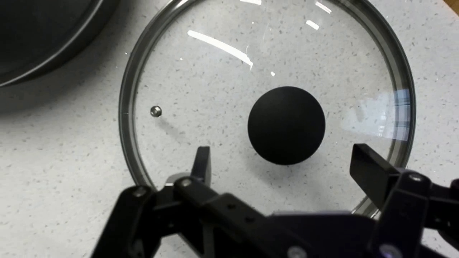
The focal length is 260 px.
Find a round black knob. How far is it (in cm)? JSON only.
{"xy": [287, 125], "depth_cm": 19.0}
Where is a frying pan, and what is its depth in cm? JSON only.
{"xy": [39, 32], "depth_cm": 23.1}
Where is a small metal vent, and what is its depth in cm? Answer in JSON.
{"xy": [156, 111], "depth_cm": 23.1}
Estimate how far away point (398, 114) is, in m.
0.265
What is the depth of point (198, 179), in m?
0.121
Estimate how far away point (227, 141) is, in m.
0.257
